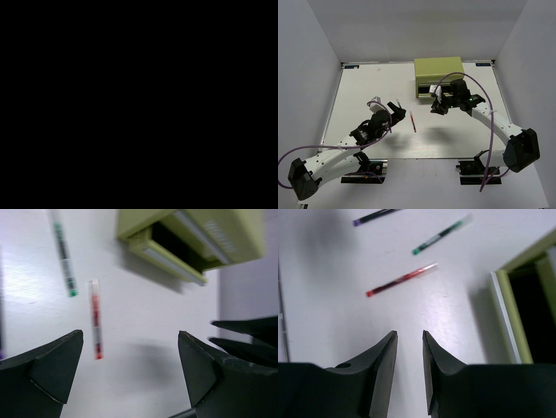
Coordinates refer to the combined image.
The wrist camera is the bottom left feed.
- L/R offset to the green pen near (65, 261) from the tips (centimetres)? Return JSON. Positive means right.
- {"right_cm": -10.9}
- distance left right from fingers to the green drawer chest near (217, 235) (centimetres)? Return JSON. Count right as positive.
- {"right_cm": 15.8}
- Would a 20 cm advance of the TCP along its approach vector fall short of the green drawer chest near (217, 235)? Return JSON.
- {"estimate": true}
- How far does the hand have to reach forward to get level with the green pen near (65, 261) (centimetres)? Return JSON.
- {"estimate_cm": 15.8}
